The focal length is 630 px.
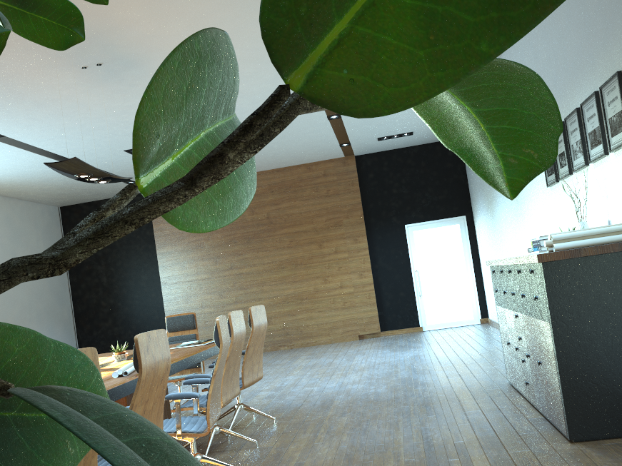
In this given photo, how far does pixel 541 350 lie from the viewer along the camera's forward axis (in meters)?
4.49

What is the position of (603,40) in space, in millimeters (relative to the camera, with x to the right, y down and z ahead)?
(2058, -1355, 4583)

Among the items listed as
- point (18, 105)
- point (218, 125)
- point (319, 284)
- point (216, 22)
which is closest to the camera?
point (218, 125)

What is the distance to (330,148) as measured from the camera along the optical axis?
11969 millimetres

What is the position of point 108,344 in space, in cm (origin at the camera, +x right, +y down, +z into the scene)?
(-436, 240, 1346)

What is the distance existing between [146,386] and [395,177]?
33.3 feet

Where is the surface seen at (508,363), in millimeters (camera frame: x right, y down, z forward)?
(1899, 1260, 6079)

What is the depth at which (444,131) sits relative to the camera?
599mm

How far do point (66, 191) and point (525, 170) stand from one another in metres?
12.7

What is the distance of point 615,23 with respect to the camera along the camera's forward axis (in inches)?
170

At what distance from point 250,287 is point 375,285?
2567 mm

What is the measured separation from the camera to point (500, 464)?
3798 millimetres

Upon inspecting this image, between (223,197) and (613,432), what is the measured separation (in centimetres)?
429

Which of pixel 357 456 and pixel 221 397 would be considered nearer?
pixel 357 456

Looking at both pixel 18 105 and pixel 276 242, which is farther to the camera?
pixel 276 242

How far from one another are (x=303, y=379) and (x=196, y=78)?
27.2ft

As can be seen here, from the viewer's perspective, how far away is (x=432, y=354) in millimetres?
9098

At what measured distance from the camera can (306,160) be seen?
12.8m

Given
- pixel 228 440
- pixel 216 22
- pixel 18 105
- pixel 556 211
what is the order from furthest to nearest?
pixel 18 105 > pixel 556 211 > pixel 216 22 > pixel 228 440

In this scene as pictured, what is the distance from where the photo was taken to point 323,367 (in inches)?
365

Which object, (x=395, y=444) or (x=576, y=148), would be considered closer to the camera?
(x=395, y=444)

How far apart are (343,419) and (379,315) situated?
7.17m

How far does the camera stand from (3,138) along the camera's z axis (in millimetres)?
8305
